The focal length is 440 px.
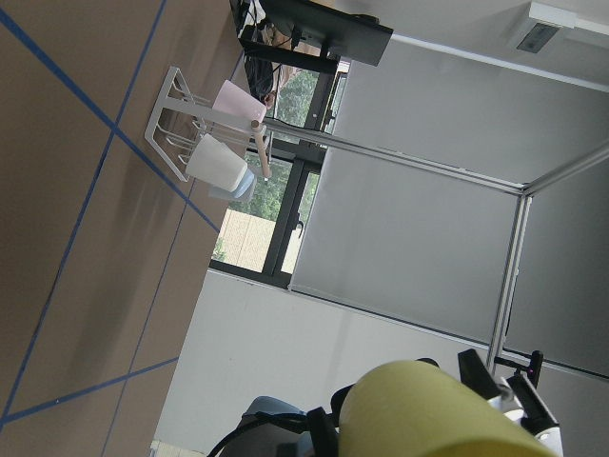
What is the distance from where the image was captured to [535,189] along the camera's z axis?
1.339m

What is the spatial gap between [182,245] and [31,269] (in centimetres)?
53.5

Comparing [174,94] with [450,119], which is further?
[450,119]

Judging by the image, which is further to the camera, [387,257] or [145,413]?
[387,257]

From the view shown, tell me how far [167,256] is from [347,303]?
5.818 feet

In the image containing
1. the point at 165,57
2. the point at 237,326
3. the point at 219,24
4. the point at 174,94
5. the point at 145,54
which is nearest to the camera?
the point at 145,54

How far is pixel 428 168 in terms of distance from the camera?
1.424 metres

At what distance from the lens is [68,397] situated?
69.3cm

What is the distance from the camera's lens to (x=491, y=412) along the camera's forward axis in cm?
18.4

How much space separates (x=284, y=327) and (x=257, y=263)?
0.547 meters

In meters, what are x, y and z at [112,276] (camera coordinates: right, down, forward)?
(-0.318, 0.075, 0.732)

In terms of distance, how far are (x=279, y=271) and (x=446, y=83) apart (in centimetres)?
163.1

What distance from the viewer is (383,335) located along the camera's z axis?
242.5 cm

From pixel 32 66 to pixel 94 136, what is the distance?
0.146 metres

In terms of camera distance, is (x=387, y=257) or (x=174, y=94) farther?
(x=387, y=257)

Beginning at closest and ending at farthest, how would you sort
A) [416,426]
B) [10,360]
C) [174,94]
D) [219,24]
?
[416,426], [10,360], [174,94], [219,24]

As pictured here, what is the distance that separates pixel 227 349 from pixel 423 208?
4.627 feet

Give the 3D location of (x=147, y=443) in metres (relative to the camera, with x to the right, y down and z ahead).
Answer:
(-0.435, 0.585, 1.217)

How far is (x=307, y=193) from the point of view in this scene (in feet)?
9.447

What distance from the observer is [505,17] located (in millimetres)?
2409

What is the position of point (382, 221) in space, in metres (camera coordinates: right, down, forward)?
(0.467, -0.059, 2.682)

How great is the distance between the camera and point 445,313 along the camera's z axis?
261.4 cm

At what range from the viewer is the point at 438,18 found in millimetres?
2577
